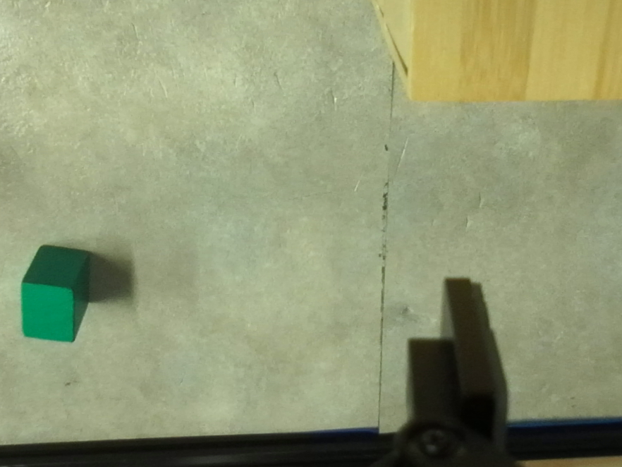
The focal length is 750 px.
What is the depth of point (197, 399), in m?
0.503
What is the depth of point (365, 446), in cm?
52.4
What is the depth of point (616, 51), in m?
0.236
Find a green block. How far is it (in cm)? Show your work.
Position in the image: (58, 271)
Edge pixels: (48, 339), (61, 248)
Apparent span = sqrt((61 - 48)**2 + (339 - 248)**2) = 92 px
True span ~ 5.3 cm
Depth = focal length * true span / apparent span = 750 * 5.3 / 92 = 43.2 cm
